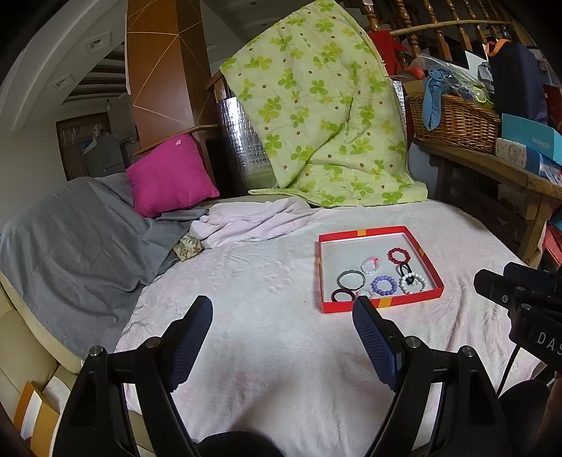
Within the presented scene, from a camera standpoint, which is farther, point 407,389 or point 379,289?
point 379,289

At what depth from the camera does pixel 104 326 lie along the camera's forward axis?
437 millimetres

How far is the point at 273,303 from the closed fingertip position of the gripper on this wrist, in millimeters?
347

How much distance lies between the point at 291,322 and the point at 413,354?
363 millimetres

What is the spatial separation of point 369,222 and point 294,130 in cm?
60.7

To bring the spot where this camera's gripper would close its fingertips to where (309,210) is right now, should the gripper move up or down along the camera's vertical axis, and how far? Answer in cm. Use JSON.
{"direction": "up", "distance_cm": 15.7}

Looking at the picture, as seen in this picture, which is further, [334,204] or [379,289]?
[334,204]

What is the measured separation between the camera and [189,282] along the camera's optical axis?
591 mm

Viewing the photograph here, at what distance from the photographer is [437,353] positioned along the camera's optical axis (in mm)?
63

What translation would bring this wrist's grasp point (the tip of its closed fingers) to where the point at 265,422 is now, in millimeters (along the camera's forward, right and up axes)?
(115, -23, -243)

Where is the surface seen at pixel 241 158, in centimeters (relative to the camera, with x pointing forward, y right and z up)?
(116.2, -22.4, 47.9)

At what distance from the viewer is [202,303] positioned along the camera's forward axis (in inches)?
4.04

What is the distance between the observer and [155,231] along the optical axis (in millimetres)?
713

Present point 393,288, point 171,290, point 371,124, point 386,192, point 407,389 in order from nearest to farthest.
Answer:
point 407,389, point 393,288, point 171,290, point 386,192, point 371,124

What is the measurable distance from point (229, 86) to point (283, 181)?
2.028 ft

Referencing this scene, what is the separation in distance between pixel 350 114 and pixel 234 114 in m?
0.63

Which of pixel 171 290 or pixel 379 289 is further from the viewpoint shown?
pixel 171 290

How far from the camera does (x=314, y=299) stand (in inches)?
17.86

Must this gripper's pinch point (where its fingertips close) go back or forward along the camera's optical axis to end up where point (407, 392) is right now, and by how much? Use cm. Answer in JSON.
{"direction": "back", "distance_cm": 8.3}

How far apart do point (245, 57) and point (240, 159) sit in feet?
2.05

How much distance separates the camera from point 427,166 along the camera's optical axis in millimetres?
1030

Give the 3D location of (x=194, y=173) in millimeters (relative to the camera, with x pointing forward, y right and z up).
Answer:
(860, -377, 298)

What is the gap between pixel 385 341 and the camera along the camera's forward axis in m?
0.07

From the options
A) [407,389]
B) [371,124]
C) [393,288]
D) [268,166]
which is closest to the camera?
[407,389]

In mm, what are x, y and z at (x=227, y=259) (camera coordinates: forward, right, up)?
(663, -168, -56)

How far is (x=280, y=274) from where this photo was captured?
544 millimetres

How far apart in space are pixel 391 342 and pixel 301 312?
0.37m
